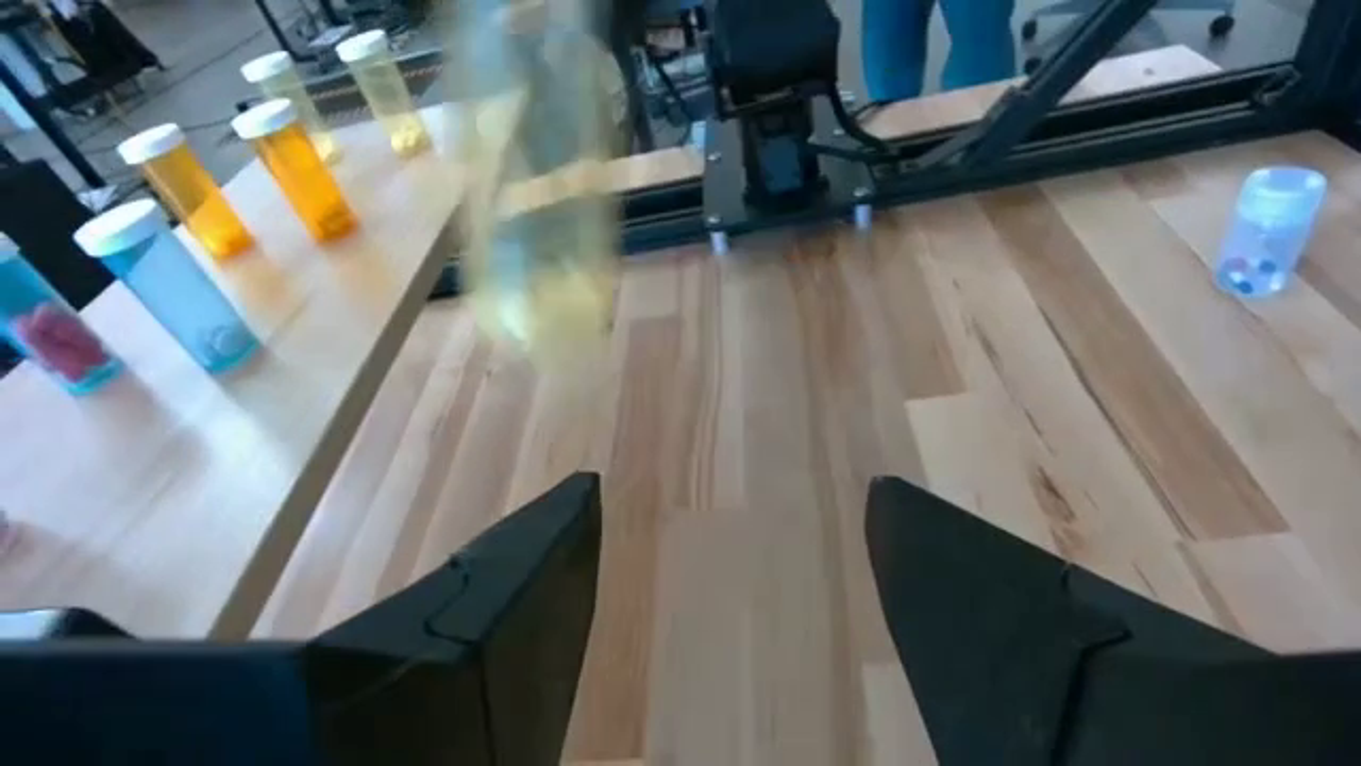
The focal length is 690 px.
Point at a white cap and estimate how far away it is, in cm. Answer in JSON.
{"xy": [120, 226], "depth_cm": 23.1}
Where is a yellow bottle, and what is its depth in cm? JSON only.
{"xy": [266, 126], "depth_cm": 29.9}
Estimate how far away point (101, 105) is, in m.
4.085
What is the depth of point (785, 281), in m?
0.476
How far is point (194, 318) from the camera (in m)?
0.255
